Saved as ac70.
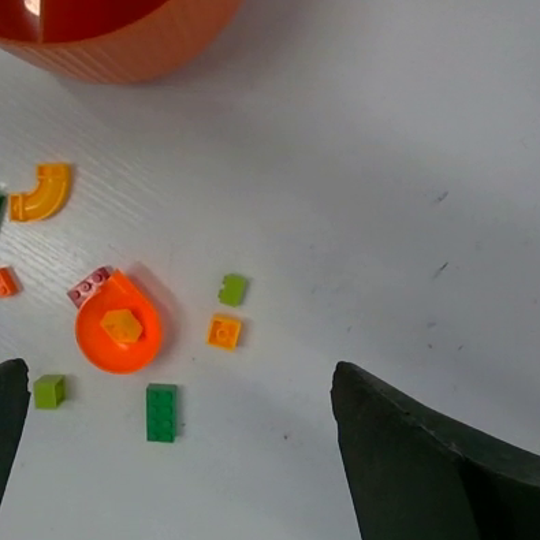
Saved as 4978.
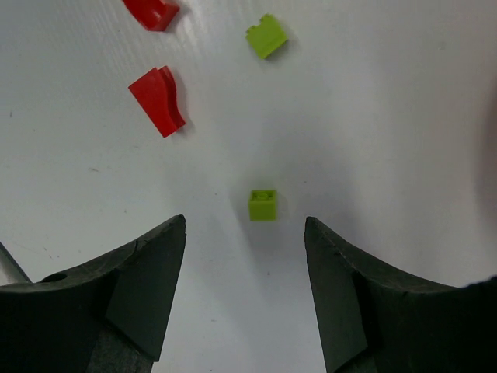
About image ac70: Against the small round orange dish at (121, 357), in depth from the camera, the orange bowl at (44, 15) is closer.
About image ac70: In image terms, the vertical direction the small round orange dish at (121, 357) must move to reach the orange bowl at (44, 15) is up.
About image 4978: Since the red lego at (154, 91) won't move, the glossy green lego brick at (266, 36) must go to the left in the image to meet it.
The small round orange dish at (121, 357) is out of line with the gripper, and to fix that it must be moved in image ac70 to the right.
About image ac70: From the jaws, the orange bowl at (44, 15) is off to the left as seen in the photo.
